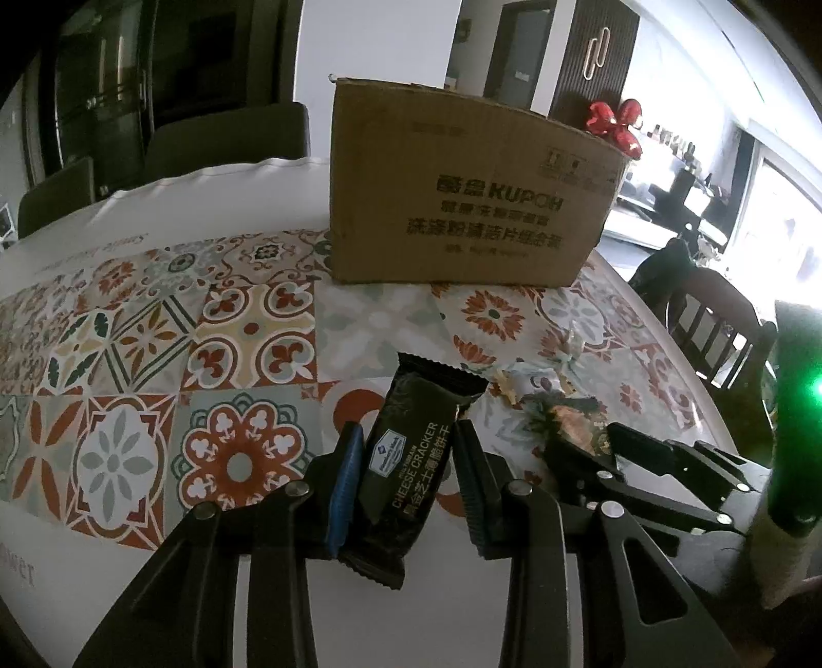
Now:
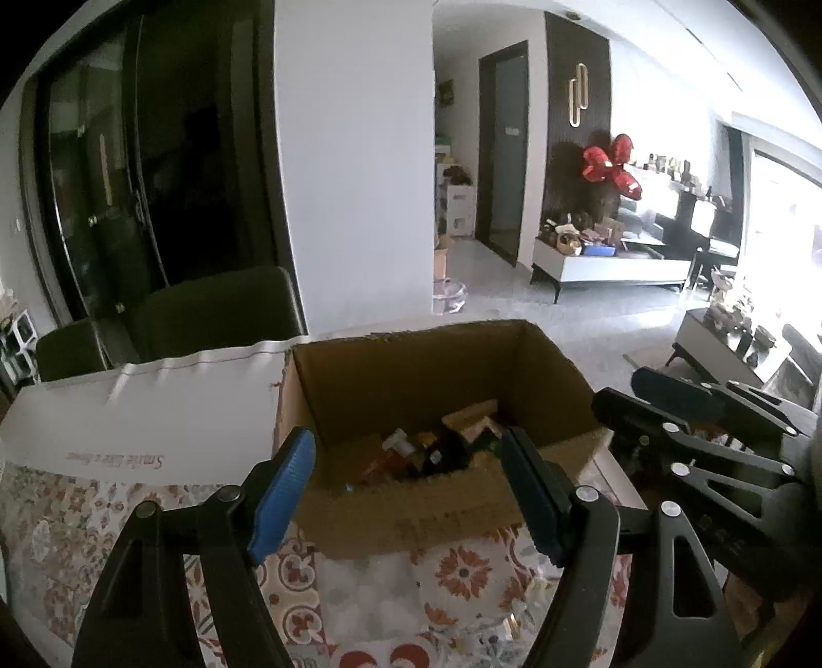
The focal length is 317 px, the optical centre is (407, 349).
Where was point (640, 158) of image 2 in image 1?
[646, 125]
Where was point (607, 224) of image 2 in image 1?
hidden
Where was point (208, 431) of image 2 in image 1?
[205, 210]
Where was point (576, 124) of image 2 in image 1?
[588, 77]
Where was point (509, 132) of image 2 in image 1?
[519, 76]
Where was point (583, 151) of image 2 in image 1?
[590, 104]
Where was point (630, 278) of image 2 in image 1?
[615, 230]
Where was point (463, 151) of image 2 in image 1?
[468, 86]
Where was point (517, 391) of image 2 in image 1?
hidden
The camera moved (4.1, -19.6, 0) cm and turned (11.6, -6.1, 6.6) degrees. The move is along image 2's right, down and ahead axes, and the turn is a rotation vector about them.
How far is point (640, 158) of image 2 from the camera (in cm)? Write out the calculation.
In image 1: (646, 125)
Lens distortion: too large to triangulate
Depth by eye ≈ 181.0 cm
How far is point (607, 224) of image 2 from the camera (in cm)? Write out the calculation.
In image 1: hidden, so can't triangulate
Depth by eye ≈ 197.9 cm
